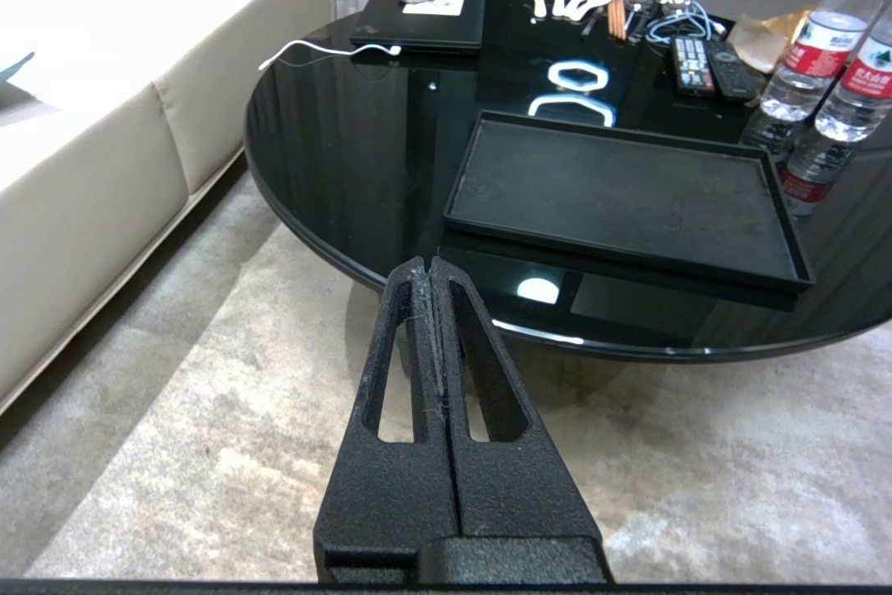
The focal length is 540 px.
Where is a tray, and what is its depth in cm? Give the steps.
Location: (657, 201)
Endpoints: (461, 163), (794, 224)
Apparent size = √((794 - 461)² + (224 - 163)²) = 339 px
True size ≈ 35.9 cm
Distance from the camera = focal length × true size / apparent size = 540 × 35.9 / 339 = 57.2 cm
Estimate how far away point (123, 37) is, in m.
1.036
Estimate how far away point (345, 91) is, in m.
0.816
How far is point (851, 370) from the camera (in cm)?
96.7
